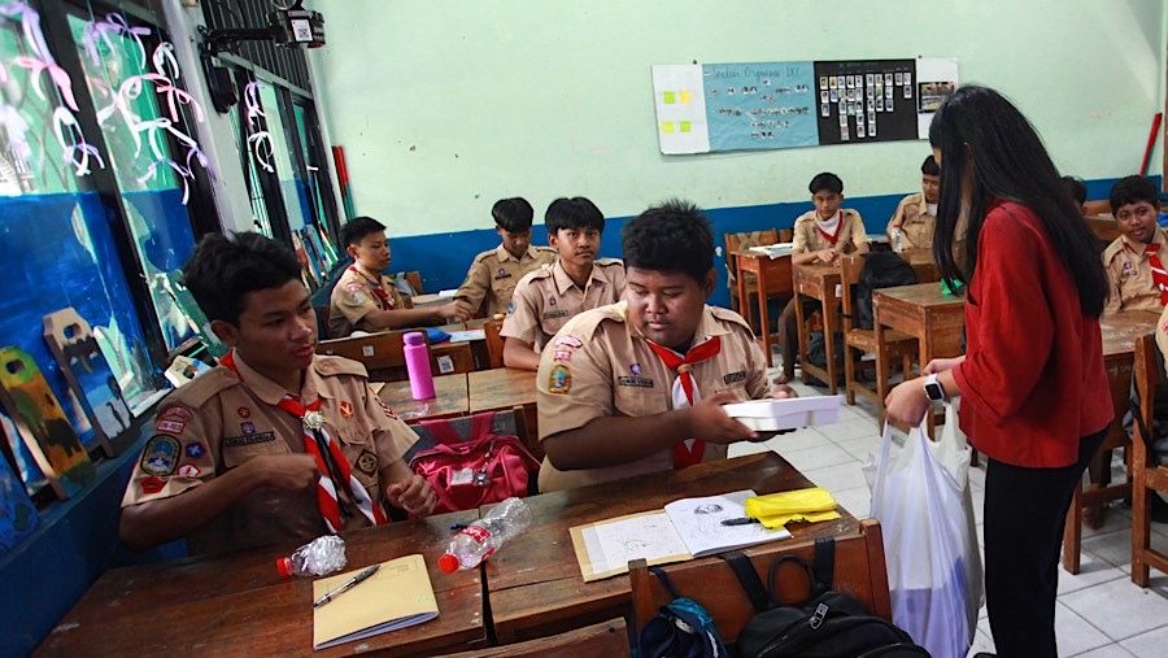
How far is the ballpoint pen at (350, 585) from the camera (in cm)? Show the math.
Opposite edges: (312, 606), (380, 565)
Physical size across the line of sight ≈ 13.1 cm
Apparent size = sqrt((380 - 312)^2 + (606 - 565)^2) = 79 px
Focal length ≈ 660 px
Distance from the camera = focal length * physical size / apparent size = 660 * 13.1 / 79 = 109.4 cm
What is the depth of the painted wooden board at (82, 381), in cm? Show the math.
Opposite edges: (48, 313), (120, 452)
Physical size across the line of sight ≈ 34.3 cm
Apparent size = sqrt((120 - 48)^2 + (452 - 313)^2) = 157 px
Distance from the camera = focal length * physical size / apparent size = 660 * 34.3 / 157 = 144.2 cm
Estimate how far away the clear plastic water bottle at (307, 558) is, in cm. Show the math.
Opposite edges: (278, 573), (346, 548)
Physical size across the line of sight ≈ 12.8 cm
Apparent size = sqrt((346 - 278)^2 + (573 - 548)^2) = 72 px
Distance from the camera = focal length * physical size / apparent size = 660 * 12.8 / 72 = 117.3 cm
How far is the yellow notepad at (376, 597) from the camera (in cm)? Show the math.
Opposite edges: (312, 617), (432, 585)
Physical size across the line of sight ≈ 19.4 cm
Apparent size = sqrt((432 - 312)^2 + (617 - 585)^2) = 124 px
Distance from the camera = focal length * physical size / apparent size = 660 * 19.4 / 124 = 103.3 cm
